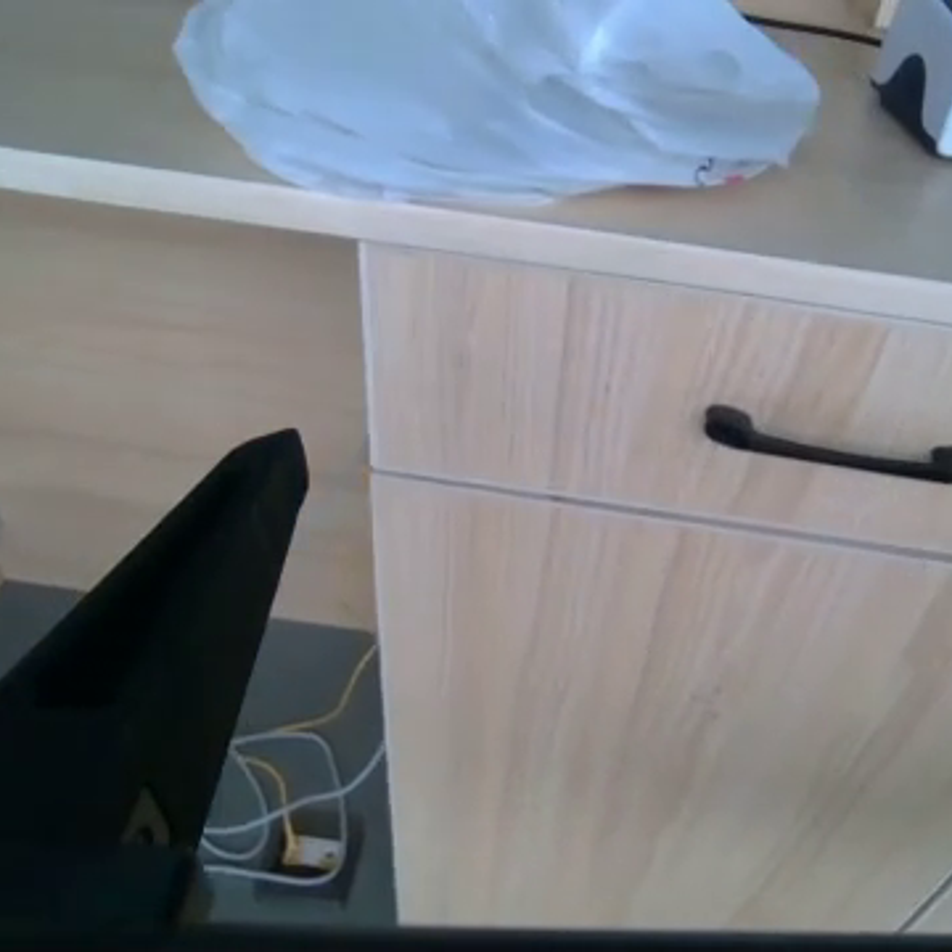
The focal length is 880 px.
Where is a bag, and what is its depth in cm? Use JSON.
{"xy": [527, 101], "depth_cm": 34.0}
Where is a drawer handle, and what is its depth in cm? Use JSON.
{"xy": [728, 424], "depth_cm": 42.4}
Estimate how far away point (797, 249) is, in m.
0.378
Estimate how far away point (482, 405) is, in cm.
44.8
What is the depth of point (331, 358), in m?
1.063
